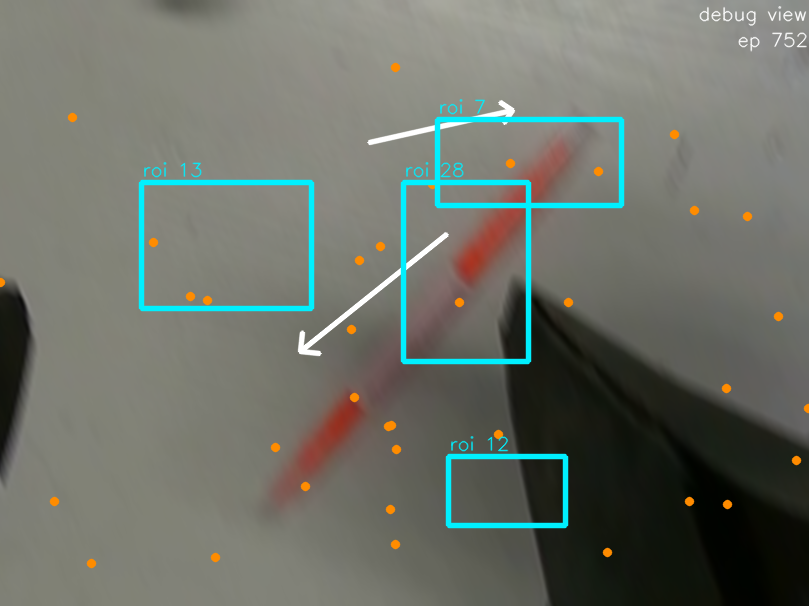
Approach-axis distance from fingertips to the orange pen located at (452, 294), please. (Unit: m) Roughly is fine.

It's 0.08m.

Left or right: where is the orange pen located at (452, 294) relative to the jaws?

For the orange pen located at (452, 294), it's right.

